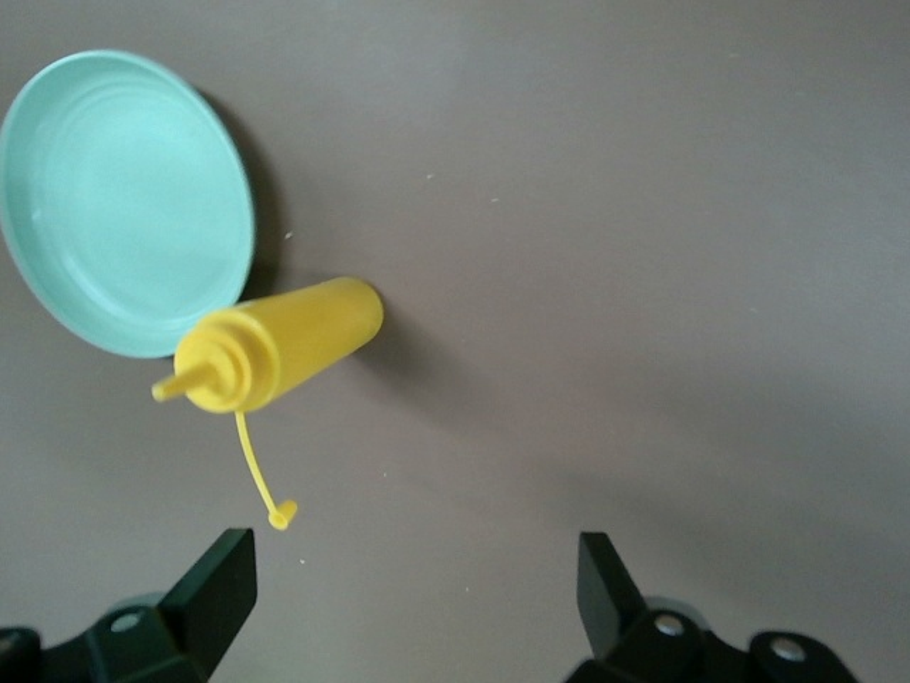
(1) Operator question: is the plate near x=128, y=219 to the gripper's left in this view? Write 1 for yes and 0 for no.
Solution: 1
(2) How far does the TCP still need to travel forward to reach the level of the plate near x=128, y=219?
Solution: Around 9.6 inches
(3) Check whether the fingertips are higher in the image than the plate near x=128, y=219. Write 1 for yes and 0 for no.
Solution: 0
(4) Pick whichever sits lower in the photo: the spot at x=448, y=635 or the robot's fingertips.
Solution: The spot at x=448, y=635
